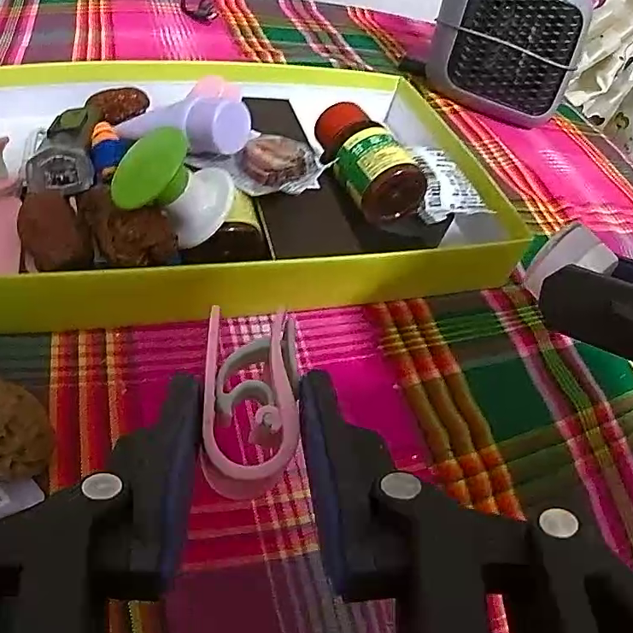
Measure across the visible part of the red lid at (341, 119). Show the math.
Real size ≈ 2.5 cm
Edges: (316, 138), (360, 107)
Size in pixels = √((360 - 316)² + (138 - 107)²) = 54 px
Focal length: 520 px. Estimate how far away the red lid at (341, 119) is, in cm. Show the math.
Depth = focal length · real size / size in pixels = 520 · 2.5 / 54 = 24.1 cm
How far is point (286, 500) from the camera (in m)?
0.154
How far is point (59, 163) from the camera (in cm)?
20.0
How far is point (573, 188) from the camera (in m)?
0.334
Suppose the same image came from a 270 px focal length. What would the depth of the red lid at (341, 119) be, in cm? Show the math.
Depth = focal length · real size / size in pixels = 270 · 2.5 / 54 = 12.5 cm
